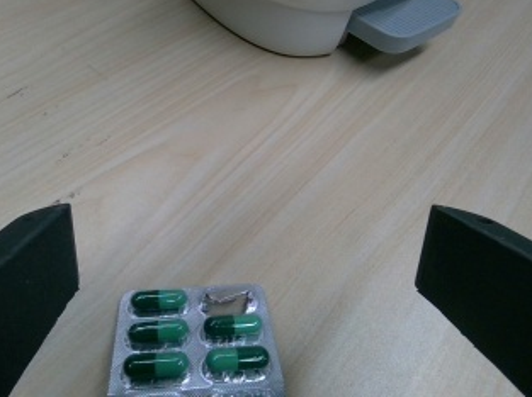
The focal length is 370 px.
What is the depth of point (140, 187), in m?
0.177
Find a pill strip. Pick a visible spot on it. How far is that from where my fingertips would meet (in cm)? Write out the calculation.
Where the fingertips would meet: at (245, 218), depth ≈ 11.4 cm
Pill strip: at (194, 340), depth ≈ 13.5 cm
Ahead = object depth − fingertip depth = 13.5 − 11.4 = 2.1 cm
Right of the fingertips ≈ -1.7 cm
Down from the fingertips ≈ 4.6 cm
Distance = √(ahead² + right² + down²) = √(2.1² + (-1.7)² + 4.6²) = 5.3 cm
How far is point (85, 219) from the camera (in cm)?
16.6
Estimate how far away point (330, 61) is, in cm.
23.8
